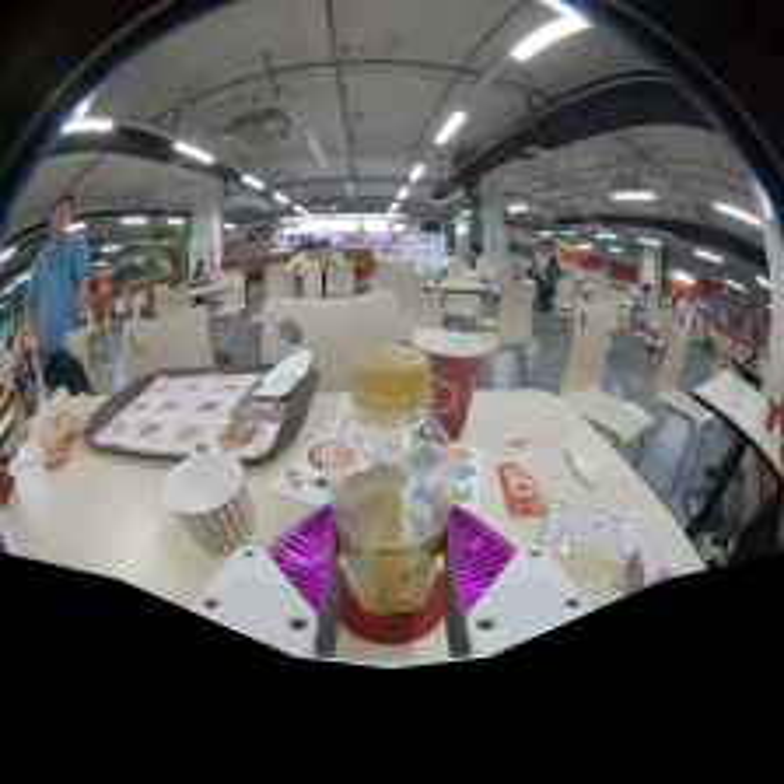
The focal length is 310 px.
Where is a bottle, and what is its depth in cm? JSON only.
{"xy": [390, 467], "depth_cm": 9.7}
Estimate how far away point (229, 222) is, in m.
6.342
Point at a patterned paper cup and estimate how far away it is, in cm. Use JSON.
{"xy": [211, 495], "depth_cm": 20.4}
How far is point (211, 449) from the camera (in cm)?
32.7
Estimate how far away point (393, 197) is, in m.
7.011
